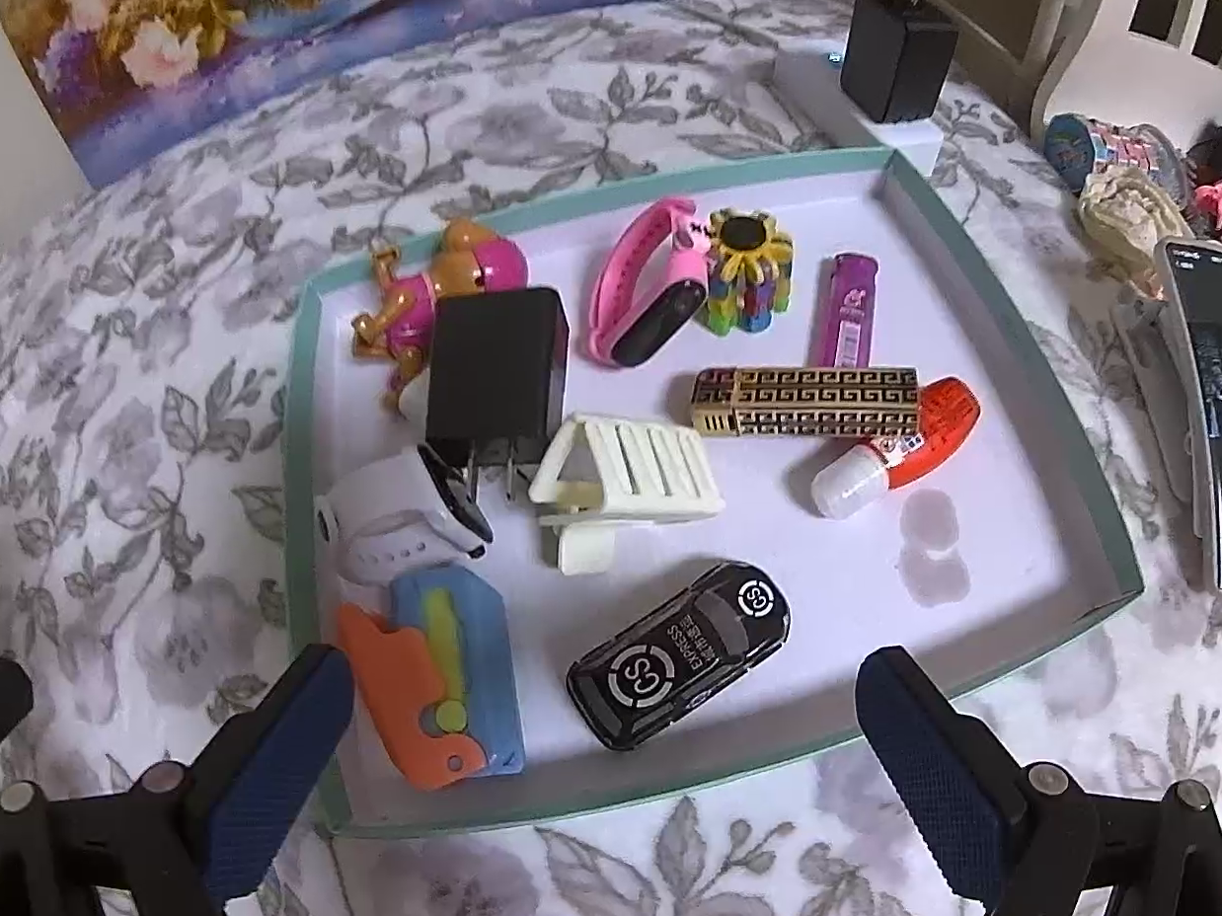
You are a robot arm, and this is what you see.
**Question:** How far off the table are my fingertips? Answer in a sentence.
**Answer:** I'd estimate 2.8 inches.

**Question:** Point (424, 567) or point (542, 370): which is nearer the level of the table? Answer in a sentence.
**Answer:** Point (424, 567) is lower.

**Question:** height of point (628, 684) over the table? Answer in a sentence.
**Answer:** It's 1.2 inches up.

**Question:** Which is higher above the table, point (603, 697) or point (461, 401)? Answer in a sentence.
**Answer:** It's point (461, 401).

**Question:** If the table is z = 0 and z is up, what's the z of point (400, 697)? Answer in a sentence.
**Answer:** Its height is 0.9 inches.

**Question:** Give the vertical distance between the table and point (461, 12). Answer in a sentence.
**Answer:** Its height is 0.8 inches.

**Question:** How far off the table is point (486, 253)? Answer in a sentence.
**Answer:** Its height is 1.4 inches.

